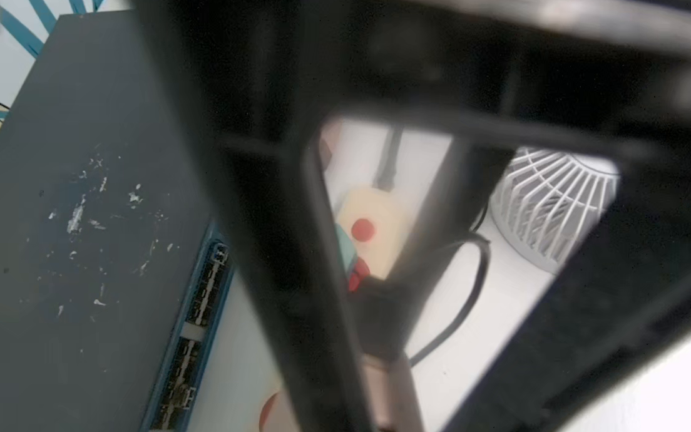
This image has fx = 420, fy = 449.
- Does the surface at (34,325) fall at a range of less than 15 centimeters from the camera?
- No
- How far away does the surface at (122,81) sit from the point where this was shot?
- Estimated at 40.1 centimeters.
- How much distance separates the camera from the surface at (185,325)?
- That's 29.5 centimeters.
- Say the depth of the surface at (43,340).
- Roughly 31.0 centimeters from the viewpoint.
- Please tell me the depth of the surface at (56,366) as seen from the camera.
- That's 29.7 centimeters.
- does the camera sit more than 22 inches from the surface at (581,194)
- No
